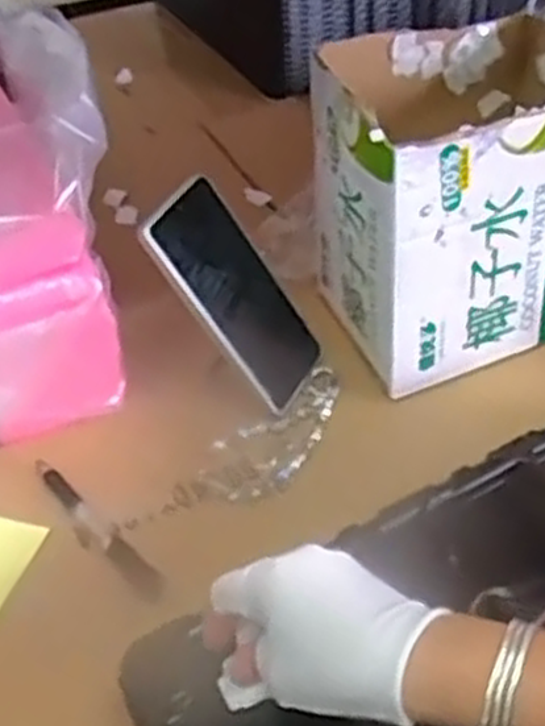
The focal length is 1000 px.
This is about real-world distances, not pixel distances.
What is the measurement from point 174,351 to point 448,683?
0.354 meters

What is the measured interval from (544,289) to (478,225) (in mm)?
99

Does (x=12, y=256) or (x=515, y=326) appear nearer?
(x=12, y=256)

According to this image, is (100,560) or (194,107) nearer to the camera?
(100,560)

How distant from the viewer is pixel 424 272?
2.116 ft

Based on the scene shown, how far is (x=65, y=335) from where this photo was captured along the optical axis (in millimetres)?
653

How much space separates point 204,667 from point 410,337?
26.2 centimetres

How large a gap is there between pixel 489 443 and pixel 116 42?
698mm

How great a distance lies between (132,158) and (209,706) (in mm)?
601

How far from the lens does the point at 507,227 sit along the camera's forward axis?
655 millimetres

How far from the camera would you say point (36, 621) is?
1.986 feet

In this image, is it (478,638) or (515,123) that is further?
(515,123)

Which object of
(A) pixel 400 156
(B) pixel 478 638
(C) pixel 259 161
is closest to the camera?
(B) pixel 478 638

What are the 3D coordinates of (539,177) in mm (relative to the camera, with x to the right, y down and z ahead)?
(174, -122, 638)

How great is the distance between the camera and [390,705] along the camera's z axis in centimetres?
45.0

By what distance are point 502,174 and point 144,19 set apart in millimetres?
727

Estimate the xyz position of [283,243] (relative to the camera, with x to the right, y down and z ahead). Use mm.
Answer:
(10, -105, 871)

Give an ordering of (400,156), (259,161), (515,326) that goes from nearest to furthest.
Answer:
(400,156)
(515,326)
(259,161)

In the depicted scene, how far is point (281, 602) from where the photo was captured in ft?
1.563

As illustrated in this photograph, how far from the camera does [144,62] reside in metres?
1.116

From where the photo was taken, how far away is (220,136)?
99.3 cm

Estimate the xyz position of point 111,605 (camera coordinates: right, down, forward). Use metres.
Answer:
(-0.094, 0.142, 0.605)

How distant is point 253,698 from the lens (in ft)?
1.708
